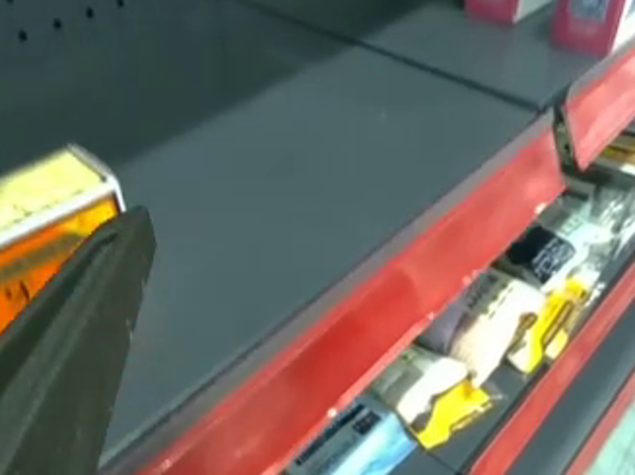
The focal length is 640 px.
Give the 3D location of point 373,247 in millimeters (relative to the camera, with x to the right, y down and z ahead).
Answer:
(25, 5, 282)

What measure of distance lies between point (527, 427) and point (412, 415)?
0.506 feet

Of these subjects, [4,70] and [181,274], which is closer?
[181,274]

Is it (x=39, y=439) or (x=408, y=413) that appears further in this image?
(x=408, y=413)

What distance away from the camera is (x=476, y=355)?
702 mm

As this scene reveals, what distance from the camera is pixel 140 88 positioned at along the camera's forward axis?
415 mm

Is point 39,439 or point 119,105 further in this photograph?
point 119,105

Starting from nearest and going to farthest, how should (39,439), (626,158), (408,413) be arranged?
(39,439) → (408,413) → (626,158)

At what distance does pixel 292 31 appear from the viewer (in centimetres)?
46.8

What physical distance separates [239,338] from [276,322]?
0.016 metres

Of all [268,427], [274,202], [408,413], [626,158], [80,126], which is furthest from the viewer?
[626,158]

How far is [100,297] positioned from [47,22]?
41.5cm

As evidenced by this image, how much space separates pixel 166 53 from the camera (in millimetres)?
454

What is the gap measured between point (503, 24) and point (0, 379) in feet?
1.444

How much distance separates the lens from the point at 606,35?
0.401 metres

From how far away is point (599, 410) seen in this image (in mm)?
1107

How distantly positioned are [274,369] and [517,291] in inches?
21.13

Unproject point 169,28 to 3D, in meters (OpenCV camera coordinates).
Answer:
(-0.110, -0.155, 0.487)

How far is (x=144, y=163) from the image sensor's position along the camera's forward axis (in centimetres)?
34.7

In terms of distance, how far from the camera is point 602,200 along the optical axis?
2.909 feet

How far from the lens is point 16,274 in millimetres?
243

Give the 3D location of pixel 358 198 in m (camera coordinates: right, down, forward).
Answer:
(0.020, -0.018, 0.311)

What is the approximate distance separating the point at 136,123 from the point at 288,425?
0.706 ft
